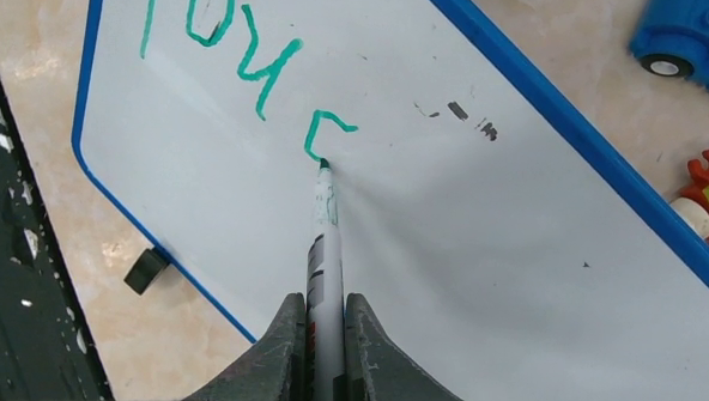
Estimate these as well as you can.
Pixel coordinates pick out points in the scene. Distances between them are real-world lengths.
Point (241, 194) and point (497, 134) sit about 11.5 cm from each other.
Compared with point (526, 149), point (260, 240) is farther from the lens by 8.8 cm.
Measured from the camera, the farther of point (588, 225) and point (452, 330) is point (452, 330).
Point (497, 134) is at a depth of 14.2 cm.
